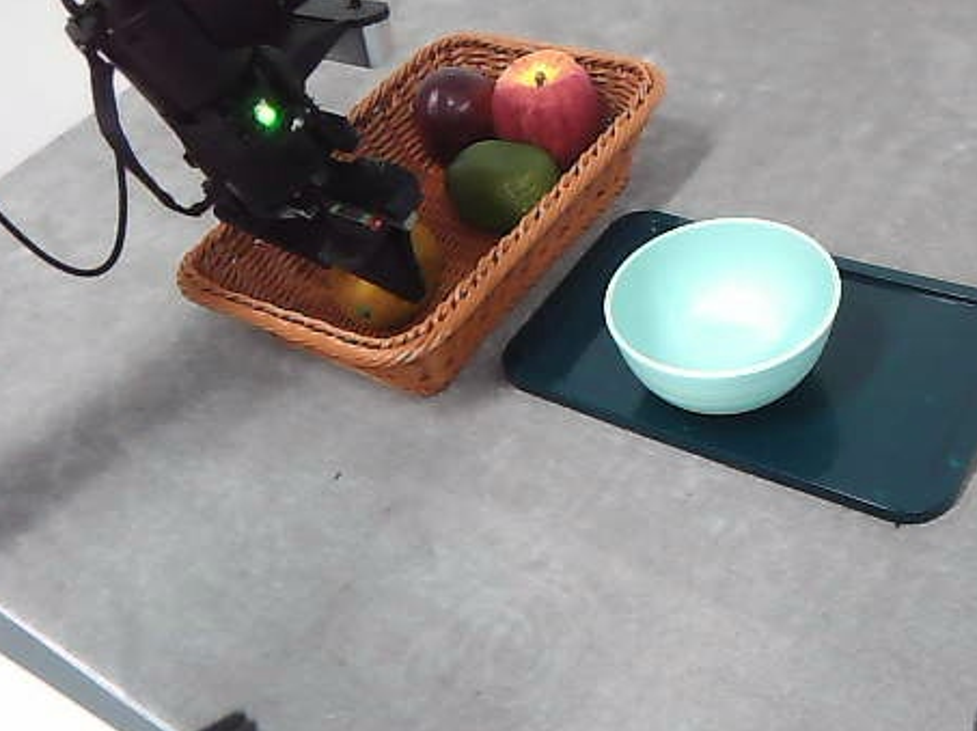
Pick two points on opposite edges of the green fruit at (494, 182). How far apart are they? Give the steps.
Actual size ≈ 6.2 cm
Edges: (460, 216), (532, 145)
Apparent size = √((532 − 460)² + (216 − 145)²) = 101 px
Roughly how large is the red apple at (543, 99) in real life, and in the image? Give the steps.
Actual size ≈ 7.0 cm
Edges: (500, 79), (601, 128)
Apparent size = √((601 − 500)² + (128 − 79)²) = 112 px
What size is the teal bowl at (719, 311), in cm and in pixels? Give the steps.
Actual size ≈ 11.4 cm
Edges: (607, 315), (833, 315)
Apparent size = 833 − 607 = 226 px
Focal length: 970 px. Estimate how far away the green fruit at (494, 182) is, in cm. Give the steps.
Distance = focal length × actual size ÷ apparent size = 970 × 6.2 ÷ 101 = 59.5 cm
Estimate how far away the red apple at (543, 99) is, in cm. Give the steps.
Distance = focal length × actual size ÷ apparent size = 970 × 7.0 ÷ 112 = 60.6 cm
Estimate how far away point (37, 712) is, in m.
0.480
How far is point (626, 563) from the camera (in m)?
0.476
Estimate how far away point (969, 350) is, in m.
0.521
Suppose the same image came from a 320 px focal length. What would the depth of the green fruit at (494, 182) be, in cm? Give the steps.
Distance = focal length × actual size ÷ apparent size = 320 × 6.2 ÷ 101 = 19.6 cm
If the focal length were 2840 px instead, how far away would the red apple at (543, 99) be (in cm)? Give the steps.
Distance = focal length × actual size ÷ apparent size = 2840 × 7.0 ÷ 112 = 177.5 cm
